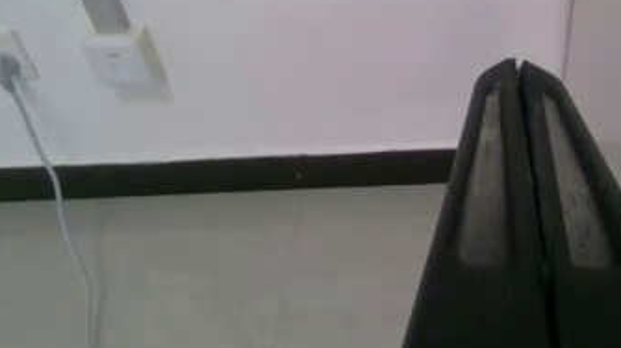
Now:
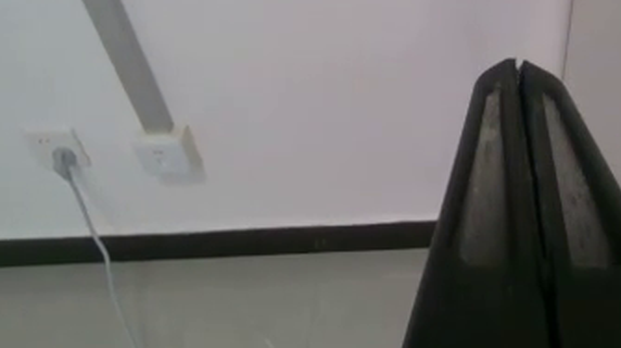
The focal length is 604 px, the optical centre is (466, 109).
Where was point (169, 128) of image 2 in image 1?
[125, 28]
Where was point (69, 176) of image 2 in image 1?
[12, 88]
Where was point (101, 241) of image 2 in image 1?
[54, 172]
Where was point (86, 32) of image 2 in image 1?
out of view
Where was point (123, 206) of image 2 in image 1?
[77, 129]
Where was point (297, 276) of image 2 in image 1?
[276, 214]
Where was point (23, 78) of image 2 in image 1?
out of view
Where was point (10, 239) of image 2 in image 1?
out of view
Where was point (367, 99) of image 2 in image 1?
out of view
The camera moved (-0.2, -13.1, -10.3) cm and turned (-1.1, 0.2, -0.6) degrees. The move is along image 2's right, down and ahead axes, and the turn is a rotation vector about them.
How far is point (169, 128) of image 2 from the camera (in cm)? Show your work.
Same point in image 1: (125, 28)
Lens distortion: small
With the camera's turn undone = (125, 28) rotated by (1.1, -0.2, 0.6) degrees = (122, 12)
Shift in y = 12 - 128 = -116 px
Pixels from centre = 12 - 109 = -97 px
Depth = (focal length * move down - pixels from centre * move ahead) / shift = (604 * (-13.1) - (-97) * (-10.3)) / (-116) = (-7912.4 - 999.1) / (-116) = -8911.5 / (-116) = 76.8 cm
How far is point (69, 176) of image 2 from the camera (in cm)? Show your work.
Same point in image 1: (12, 88)
Lens distortion: too large to triangulate
Depth ≈ 78.4 cm
